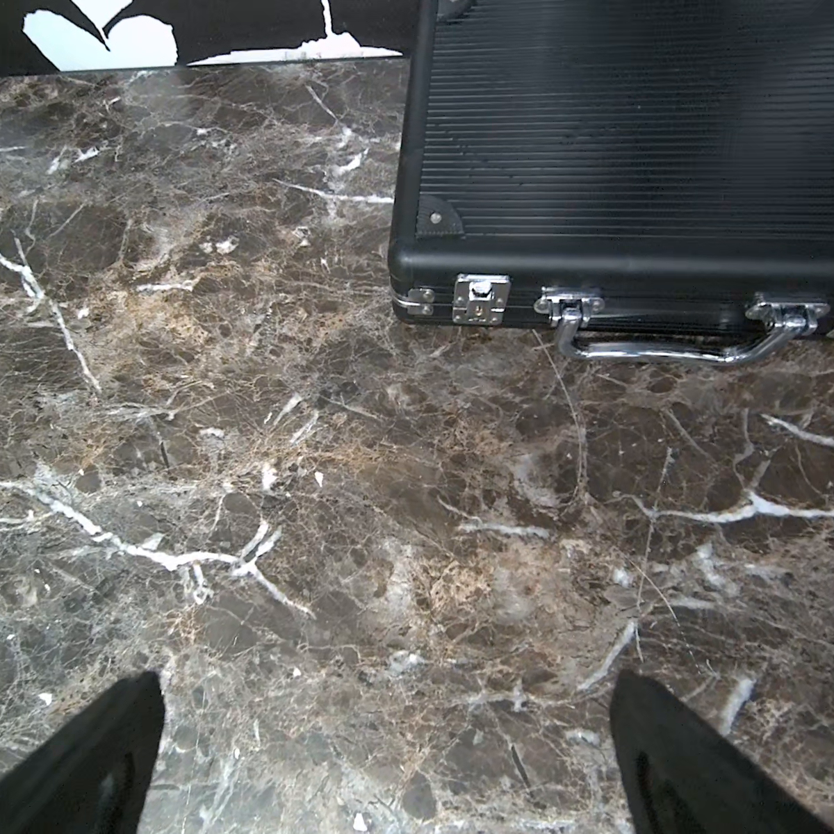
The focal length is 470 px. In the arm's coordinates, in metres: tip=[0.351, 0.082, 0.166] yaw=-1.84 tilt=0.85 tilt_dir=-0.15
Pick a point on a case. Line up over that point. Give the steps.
Case: pixel (693, 143)
Spot straight below the gripper: (421, 652)
Error right in the image: about 0.151 m
Error up in the image: about 0.231 m
Image right, in the arm's axes = (cos(yaw), sin(yaw)) = (cos(-1.84), sin(-1.84)) = (-0.266, -0.964)
Image up, in the arm's axes = (-sin(yaw), cos(yaw)) = (0.964, -0.266)
Move = error right * image right + error up * image up = 0.151 * (-0.266, -0.964) + 0.231 * (0.964, -0.266) = (0.183, -0.207) m
Goal = tip + move = (0.351, 0.082) + (0.183, -0.207) = (0.534, -0.125) m
Distance to move = sqrt(0.183^2 + (-0.207)^2) = 0.276 m
Lined up to begin with (within 0.02 m)? 0.276 >= 0.02, so no
